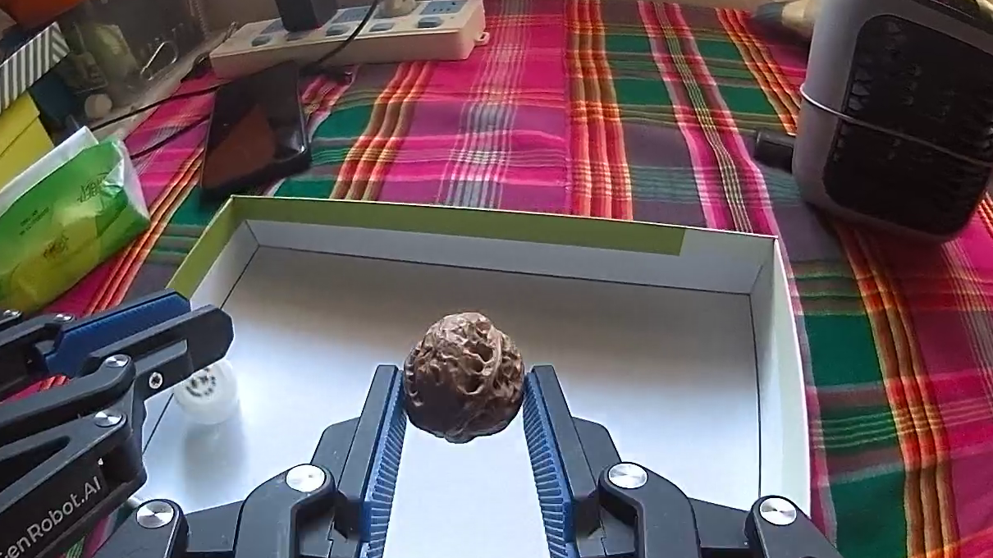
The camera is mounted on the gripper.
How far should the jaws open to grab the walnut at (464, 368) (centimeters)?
About 2.7 cm.
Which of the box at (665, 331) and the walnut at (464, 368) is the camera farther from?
The box.
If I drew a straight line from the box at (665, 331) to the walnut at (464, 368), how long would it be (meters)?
About 0.110 m.
